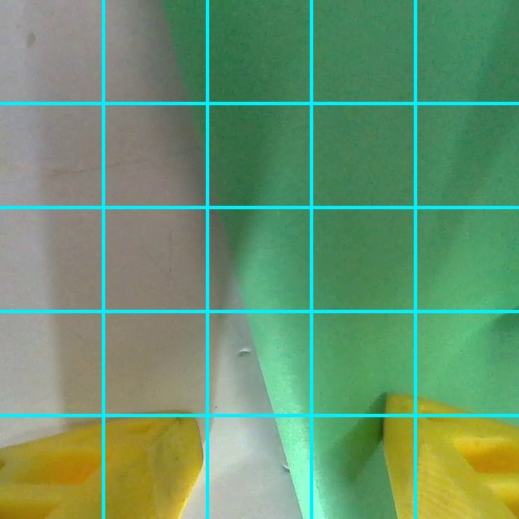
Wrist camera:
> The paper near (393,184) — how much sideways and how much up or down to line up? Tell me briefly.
Roughly 2.3 cm to the right and 4.8 cm up.
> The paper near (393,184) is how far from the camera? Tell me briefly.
Maybe 8.8 cm.
